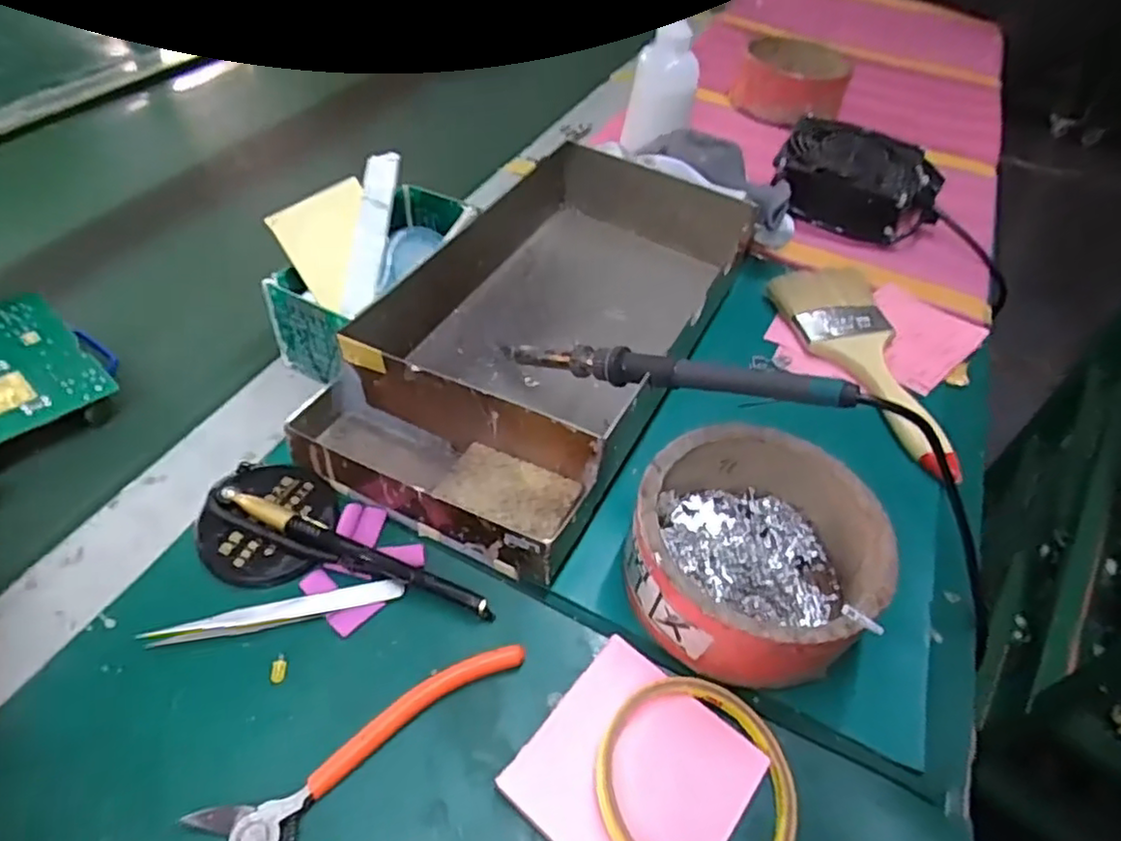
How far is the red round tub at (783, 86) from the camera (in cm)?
74.9
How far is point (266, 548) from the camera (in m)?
0.347
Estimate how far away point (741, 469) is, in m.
0.315
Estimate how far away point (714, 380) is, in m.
0.352
